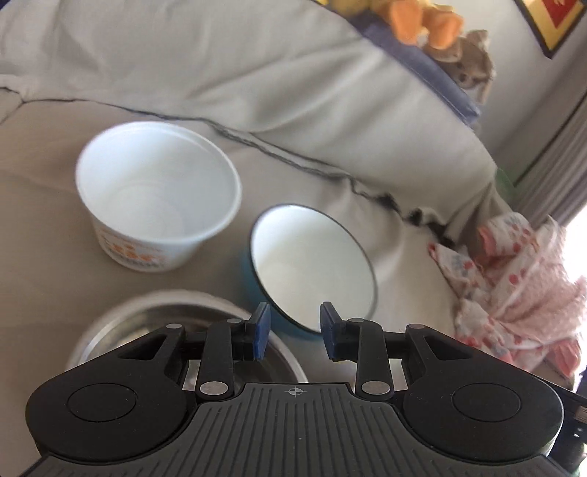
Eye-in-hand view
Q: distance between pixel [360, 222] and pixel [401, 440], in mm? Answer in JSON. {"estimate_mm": 449}
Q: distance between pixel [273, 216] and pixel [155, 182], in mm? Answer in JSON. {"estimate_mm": 145}
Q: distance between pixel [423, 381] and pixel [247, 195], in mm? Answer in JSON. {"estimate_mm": 337}
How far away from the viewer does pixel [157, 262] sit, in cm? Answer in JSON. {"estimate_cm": 20.8}
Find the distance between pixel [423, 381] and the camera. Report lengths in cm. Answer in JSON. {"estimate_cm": 5.9}
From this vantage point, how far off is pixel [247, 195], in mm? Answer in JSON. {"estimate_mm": 365}
